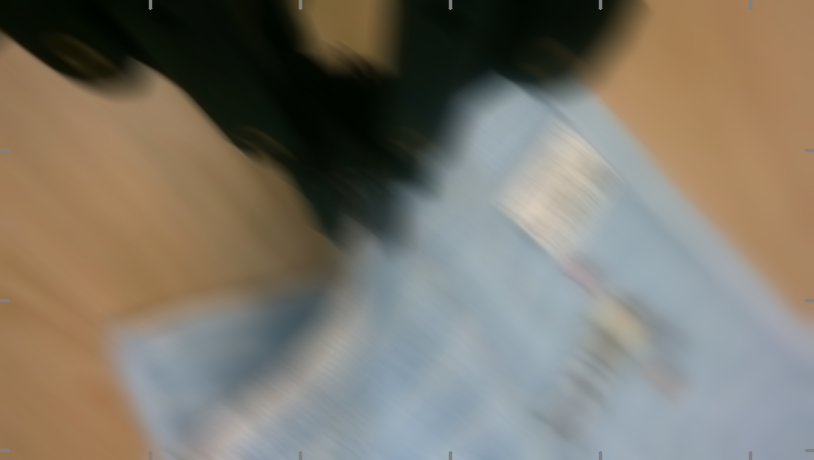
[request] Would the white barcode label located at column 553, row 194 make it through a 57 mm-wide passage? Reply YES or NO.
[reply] YES
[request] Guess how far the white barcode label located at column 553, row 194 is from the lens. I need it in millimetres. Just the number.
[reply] 159
